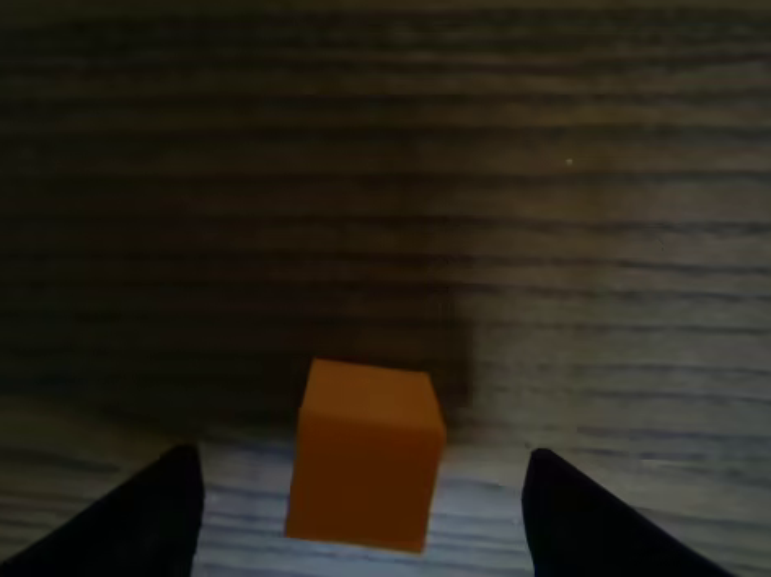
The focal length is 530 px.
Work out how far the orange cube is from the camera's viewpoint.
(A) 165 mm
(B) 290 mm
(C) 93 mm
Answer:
(C)
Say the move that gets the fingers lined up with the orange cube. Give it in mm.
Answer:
Right: 2 mm / up: 9 mm
